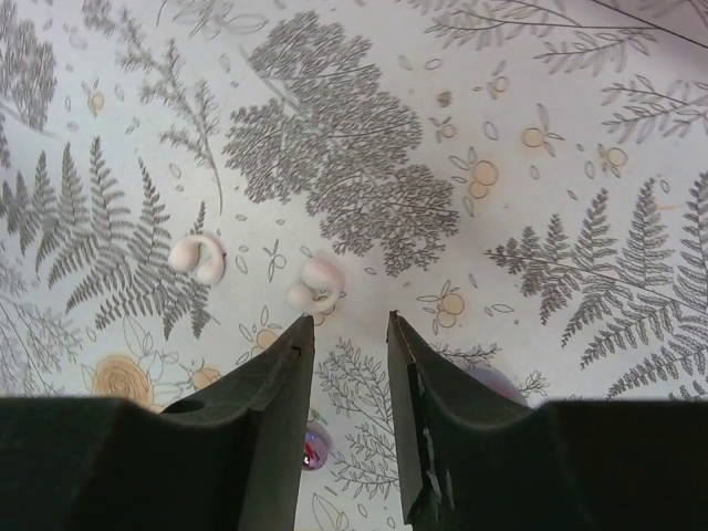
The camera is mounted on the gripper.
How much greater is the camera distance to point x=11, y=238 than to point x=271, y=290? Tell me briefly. Point x=11, y=238 is 1.3 inches farther back.
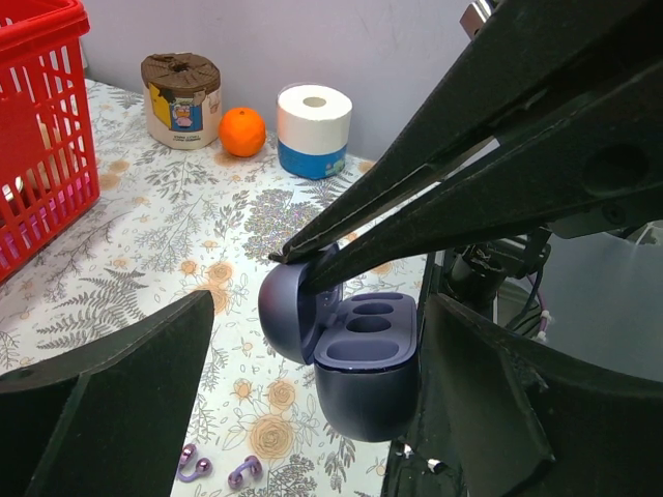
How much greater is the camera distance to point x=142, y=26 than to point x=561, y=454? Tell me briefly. Point x=142, y=26 is 25.6 inches farther back.
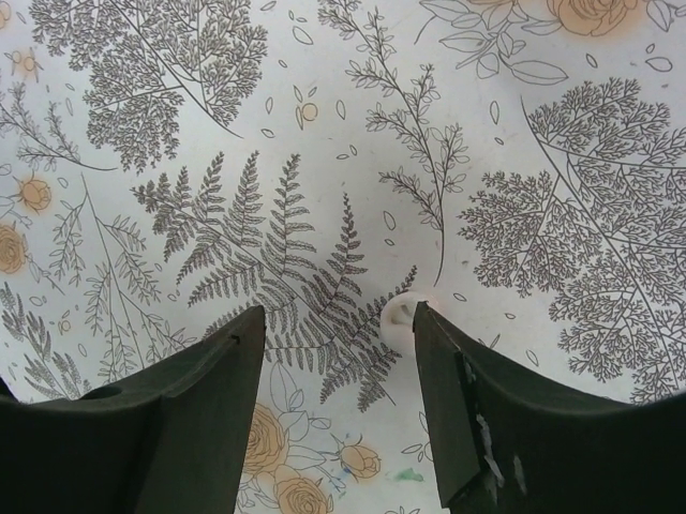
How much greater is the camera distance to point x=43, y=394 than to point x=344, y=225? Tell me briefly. Point x=43, y=394 is 2.3 inches farther back.
